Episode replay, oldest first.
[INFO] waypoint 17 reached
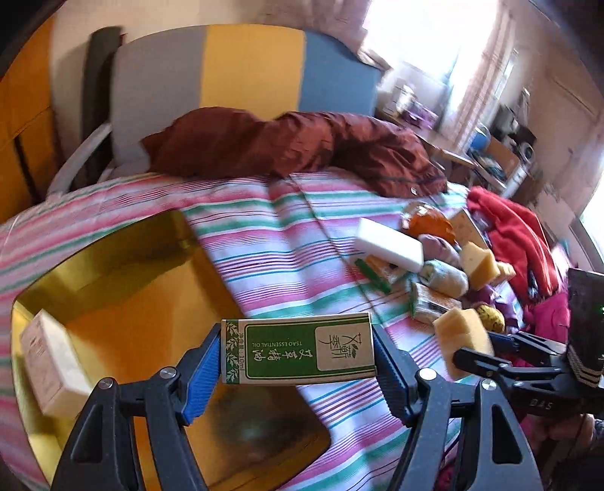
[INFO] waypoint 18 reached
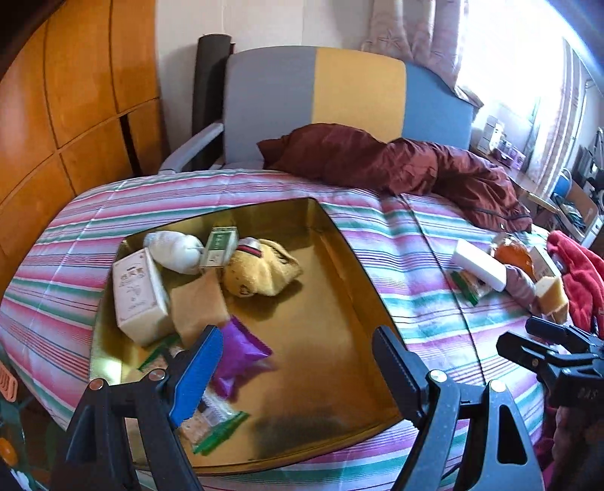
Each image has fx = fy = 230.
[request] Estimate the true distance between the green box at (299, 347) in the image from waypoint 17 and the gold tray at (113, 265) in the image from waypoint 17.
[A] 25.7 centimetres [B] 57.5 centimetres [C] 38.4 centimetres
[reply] A
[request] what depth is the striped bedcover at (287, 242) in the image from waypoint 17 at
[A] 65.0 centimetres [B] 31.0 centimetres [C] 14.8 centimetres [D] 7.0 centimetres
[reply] B
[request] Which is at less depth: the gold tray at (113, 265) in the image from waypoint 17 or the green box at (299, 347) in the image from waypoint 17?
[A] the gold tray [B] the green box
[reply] B
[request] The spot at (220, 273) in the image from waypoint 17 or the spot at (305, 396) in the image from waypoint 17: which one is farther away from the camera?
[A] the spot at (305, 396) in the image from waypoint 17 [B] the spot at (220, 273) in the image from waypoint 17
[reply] B
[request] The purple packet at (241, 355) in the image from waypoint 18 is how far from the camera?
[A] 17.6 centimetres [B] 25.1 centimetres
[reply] A
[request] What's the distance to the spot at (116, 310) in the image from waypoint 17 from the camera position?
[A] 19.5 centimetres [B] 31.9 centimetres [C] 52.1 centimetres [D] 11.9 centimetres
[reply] A
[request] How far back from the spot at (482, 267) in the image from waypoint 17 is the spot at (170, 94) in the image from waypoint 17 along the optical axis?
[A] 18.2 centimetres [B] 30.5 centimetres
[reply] B
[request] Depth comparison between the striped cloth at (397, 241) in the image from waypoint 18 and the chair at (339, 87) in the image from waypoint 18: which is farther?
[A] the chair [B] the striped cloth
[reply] A
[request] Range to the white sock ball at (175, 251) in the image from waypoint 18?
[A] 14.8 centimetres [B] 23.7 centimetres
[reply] B
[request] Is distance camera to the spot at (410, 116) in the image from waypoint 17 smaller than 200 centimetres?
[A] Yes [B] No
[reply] A
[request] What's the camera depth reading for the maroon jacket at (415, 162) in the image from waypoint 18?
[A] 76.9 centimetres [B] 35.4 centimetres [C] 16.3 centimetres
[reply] B
